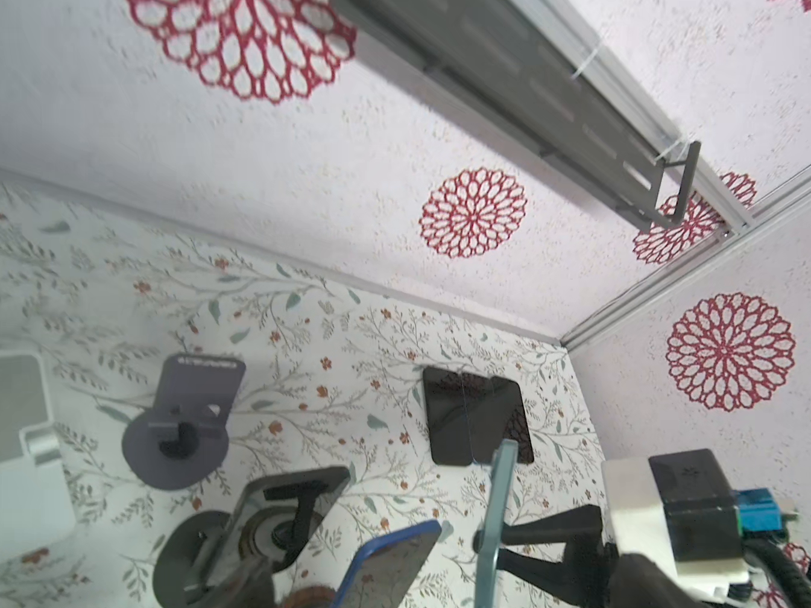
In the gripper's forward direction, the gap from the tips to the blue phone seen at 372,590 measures 0.120 m.
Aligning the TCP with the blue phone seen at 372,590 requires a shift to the left.
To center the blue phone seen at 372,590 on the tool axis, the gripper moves 0.060 m to the left and 0.185 m down.
